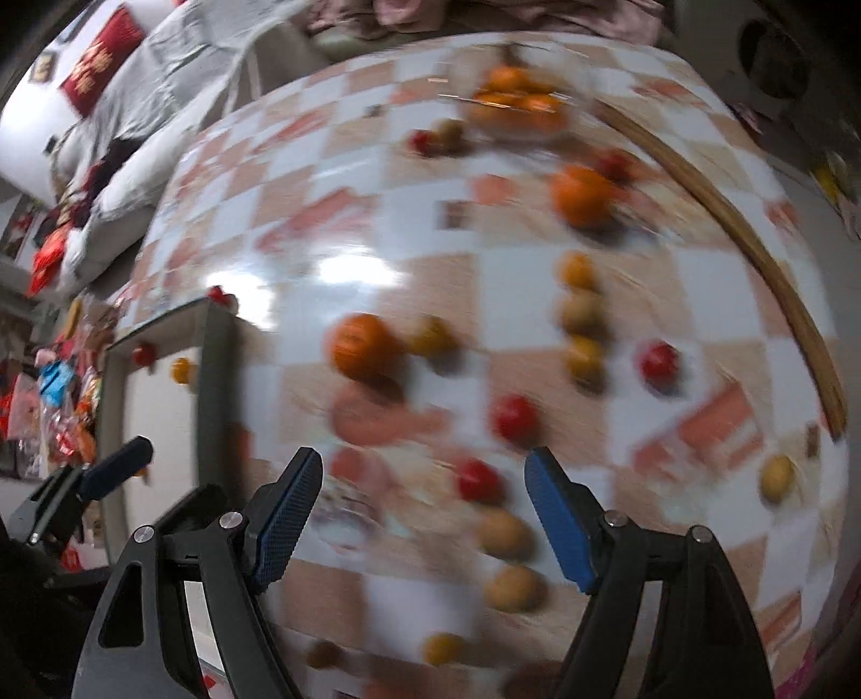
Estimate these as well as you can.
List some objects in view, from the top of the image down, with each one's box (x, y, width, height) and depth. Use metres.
1. orange fruit: [471, 92, 53, 37]; 0.171 m
2. orange fruit: [517, 94, 49, 39]; 0.165 m
3. red cherry tomato: [410, 130, 22, 27]; 0.207 m
4. red cherry tomato: [594, 148, 39, 35]; 0.165 m
5. orange fruit: [551, 166, 64, 62]; 0.151 m
6. orange fruit: [556, 251, 41, 40]; 0.154 m
7. small yellow fruit: [565, 335, 39, 49]; 0.143 m
8. red cherry tomato: [640, 341, 40, 47]; 0.132 m
9. red cherry tomato: [132, 343, 25, 24]; 0.237 m
10. small yellow fruit: [171, 357, 21, 28]; 0.212 m
11. red cherry tomato: [491, 394, 48, 51]; 0.146 m
12. red cherry tomato: [456, 459, 48, 44]; 0.140 m
13. brown round fruit: [477, 508, 57, 52]; 0.132 m

